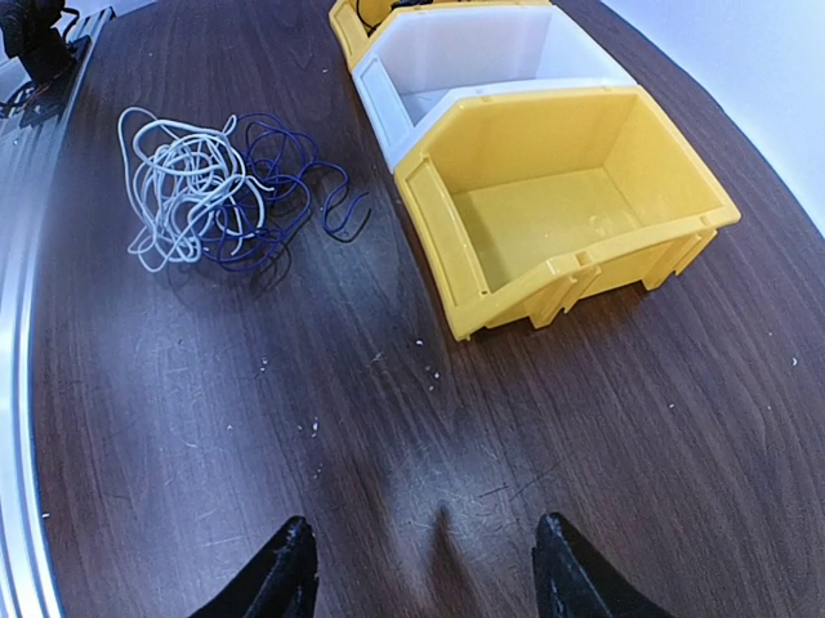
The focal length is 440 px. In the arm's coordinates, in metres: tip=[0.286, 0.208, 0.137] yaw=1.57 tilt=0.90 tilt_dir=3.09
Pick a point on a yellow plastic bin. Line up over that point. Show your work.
Yellow plastic bin: at (548, 200)
Spot straight below the gripper: (411, 530)
Offset right in the picture ≈ 0.100 m
Offset up in the picture ≈ 0.210 m
Picture right, in the arm's axes = (cos(yaw), sin(yaw)) = (cos(1.57), sin(1.57)) = (0.001, 1.000)
Picture up, in the arm's axes = (-sin(yaw), cos(yaw)) = (-1.000, 0.001)
Move = offset right × picture right + offset up × picture up = 0.100 × (0.001, 1.000) + 0.210 × (-1.000, 0.001) = (-0.210, 0.100) m
New position = tip + move = (0.286, 0.208) + (-0.210, 0.100) = (0.076, 0.308) m
Distance to move = √((-0.210)² + 0.100²) = 0.233 m
Lined up already (within 0.02 m)? 0.233 ≥ 0.02, so no
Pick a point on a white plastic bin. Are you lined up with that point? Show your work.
White plastic bin: at (433, 58)
Spot straight below the gripper: (411, 530)
Offset right in the picture ≈ 0.020 m
Offset up in the picture ≈ 0.333 m
Picture right, in the arm's axes = (cos(yaw), sin(yaw)) = (cos(1.57), sin(1.57)) = (0.001, 1.000)
Picture up, in the arm's axes = (-sin(yaw), cos(yaw)) = (-1.000, 0.001)
Move = offset right × picture right + offset up × picture up = 0.020 × (0.001, 1.000) + 0.333 × (-1.000, 0.001) = (-0.333, 0.020) m
New position = tip + move = (0.286, 0.208) + (-0.333, 0.020) = (-0.047, 0.228) m
Distance to move = √((-0.333)² + 0.020²) = 0.334 m
Lined up (within 0.02 m)? 0.334 ≥ 0.02, so no
